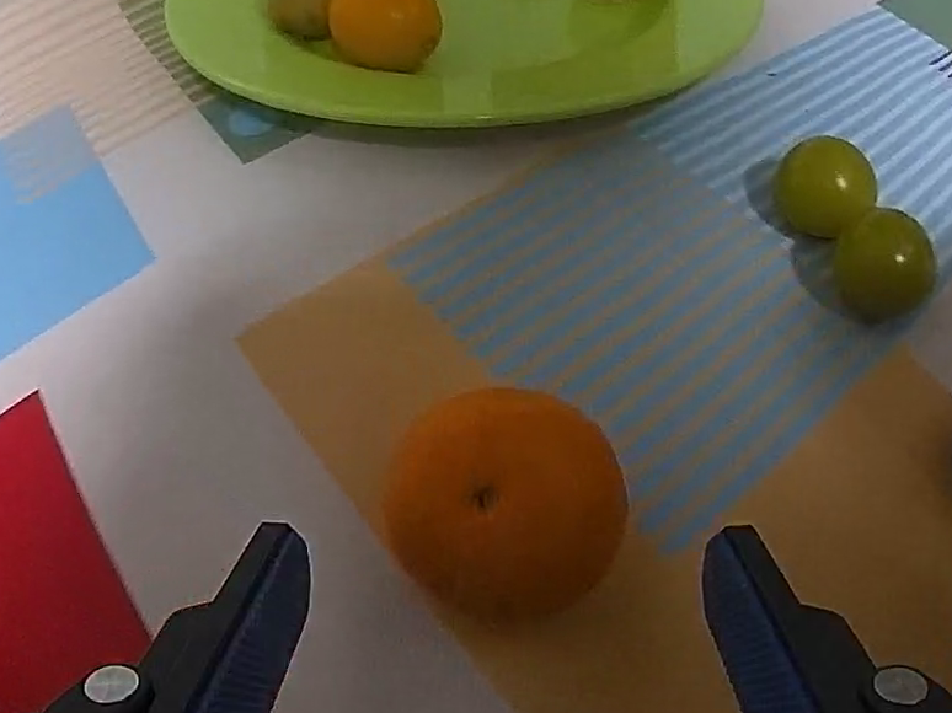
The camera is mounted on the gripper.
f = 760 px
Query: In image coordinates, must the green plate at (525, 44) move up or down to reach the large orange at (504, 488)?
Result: Down.
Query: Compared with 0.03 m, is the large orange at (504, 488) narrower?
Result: No.
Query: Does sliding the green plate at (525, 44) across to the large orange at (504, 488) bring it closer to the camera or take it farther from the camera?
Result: Closer.
